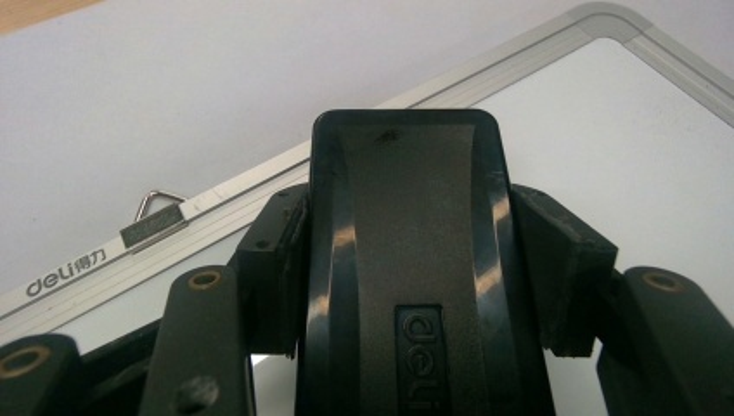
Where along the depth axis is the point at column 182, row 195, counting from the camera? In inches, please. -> 5 in.
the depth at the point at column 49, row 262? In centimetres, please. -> 12 cm.
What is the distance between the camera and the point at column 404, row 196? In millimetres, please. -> 86 mm.
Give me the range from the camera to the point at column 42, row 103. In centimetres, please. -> 15 cm.
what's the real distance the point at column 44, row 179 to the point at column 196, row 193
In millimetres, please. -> 59 mm.
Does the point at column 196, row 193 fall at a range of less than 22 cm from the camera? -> Yep.
